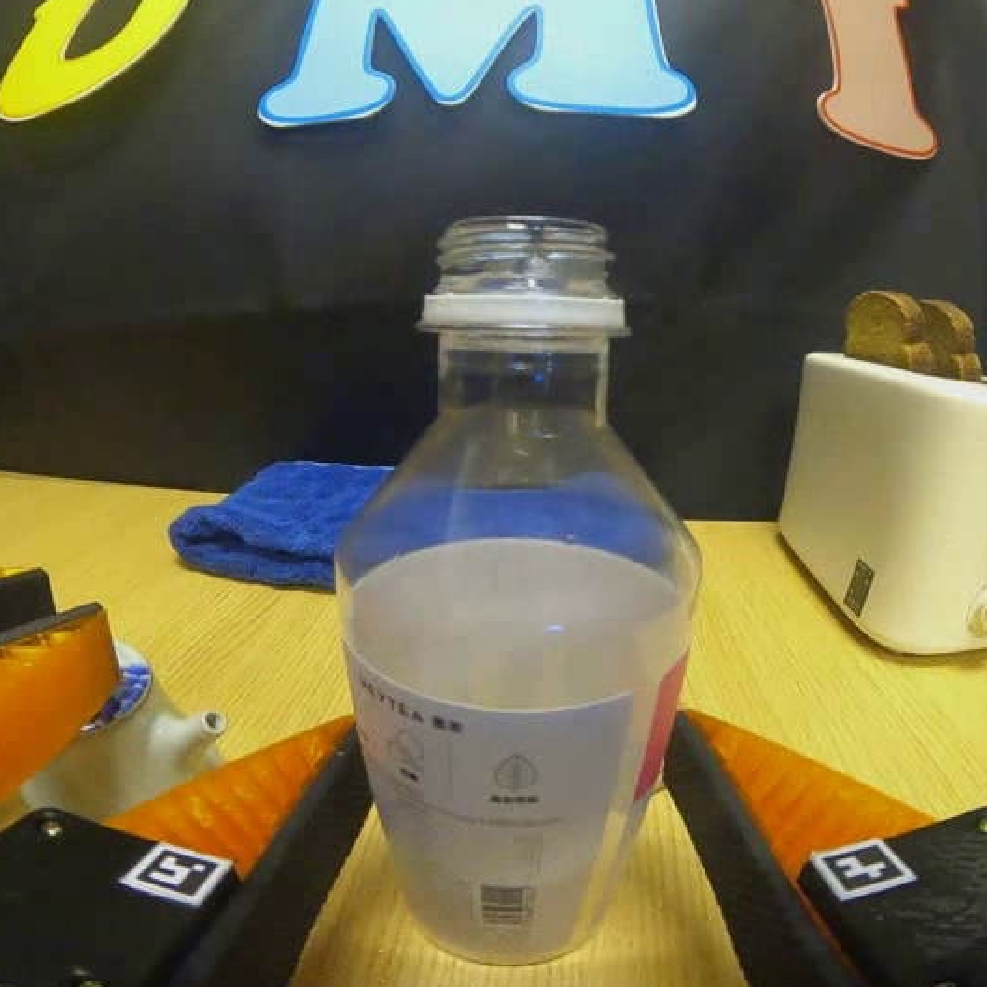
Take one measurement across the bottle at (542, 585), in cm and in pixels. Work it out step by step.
Physical size ≈ 5.9 cm
Edges: (341, 608), (699, 568)
Size in pixels = √((699 − 341)² + (608 − 568)²) = 360 px
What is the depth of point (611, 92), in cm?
36.4
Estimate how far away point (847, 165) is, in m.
0.375
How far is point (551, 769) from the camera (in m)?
0.084
